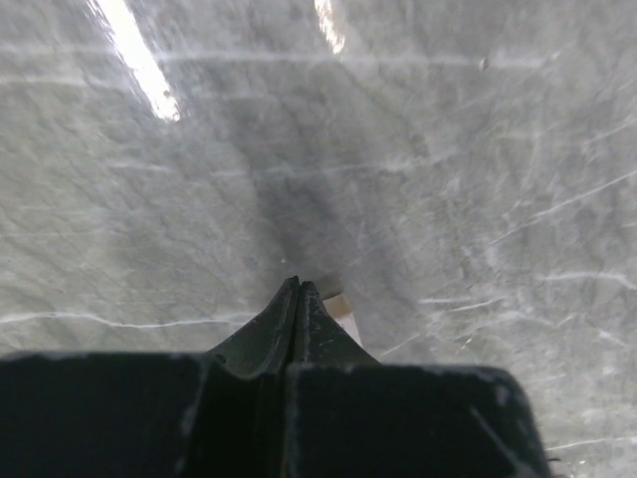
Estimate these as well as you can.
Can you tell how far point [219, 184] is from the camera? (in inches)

Around 5.4 in.

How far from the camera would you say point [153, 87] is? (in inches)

Around 4.7 in.

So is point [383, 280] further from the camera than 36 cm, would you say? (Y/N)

N.

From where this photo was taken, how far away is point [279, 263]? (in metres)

Around 0.157 m.

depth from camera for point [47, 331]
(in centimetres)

Around 16.0 cm.

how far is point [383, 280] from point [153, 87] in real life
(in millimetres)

Around 113 mm.

